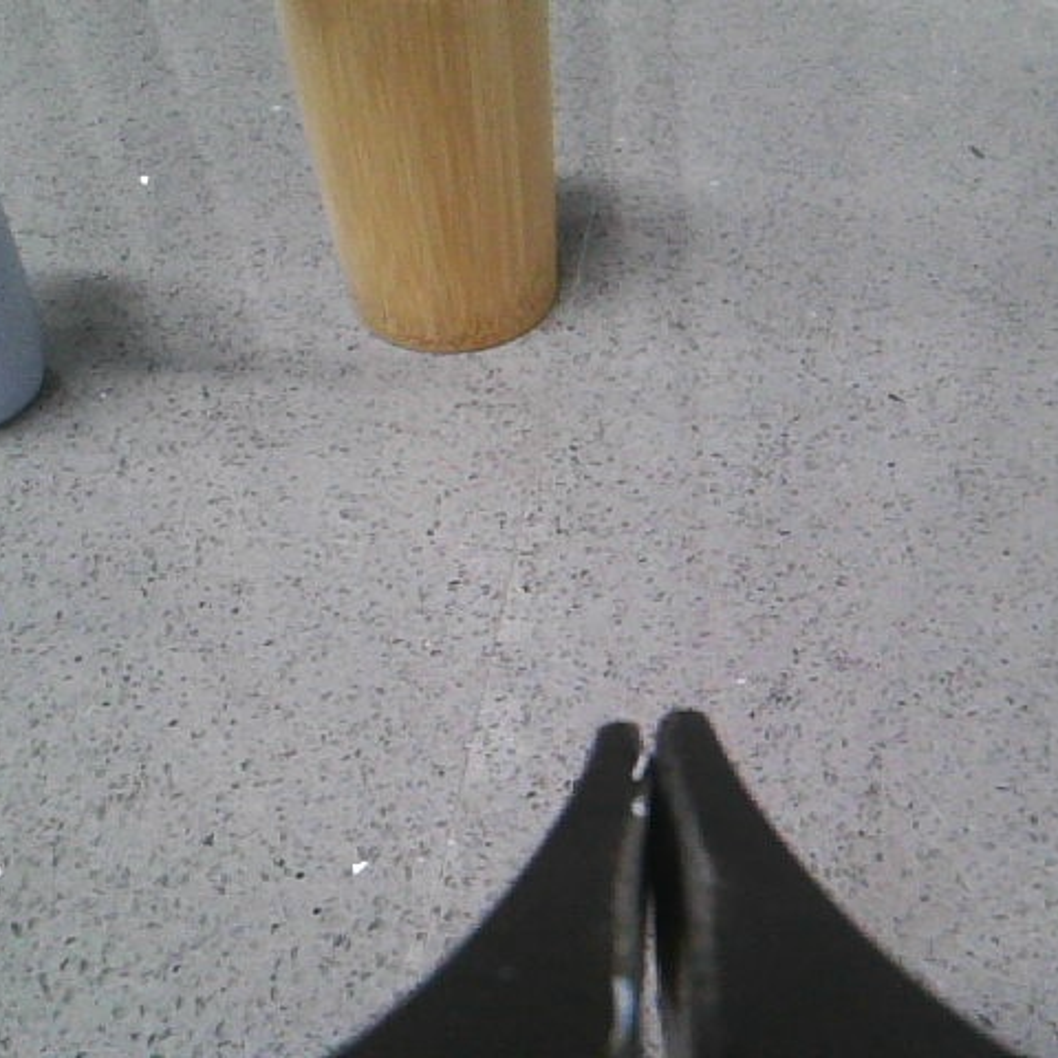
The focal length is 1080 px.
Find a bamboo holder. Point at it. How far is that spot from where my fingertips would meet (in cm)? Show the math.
Where the fingertips would meet: pixel (677, 801), depth: about 11.7 cm
Bamboo holder: pixel (424, 93), depth: about 31.9 cm
Forward = object depth - fingertip depth = 31.9 - 11.7 = 20.2 cm
Right of the fingertips: about -6.9 cm
Down from the fingertips: about -15.2 cm
Total distance = sqrt(forward^2 + right^2 + down^2) = sqrt(20.2^2 + (-6.9)^2 + (-15.2)^2) = 26.2 cm
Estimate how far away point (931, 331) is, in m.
0.414
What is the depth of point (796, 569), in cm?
33.5
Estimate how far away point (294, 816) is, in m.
0.278
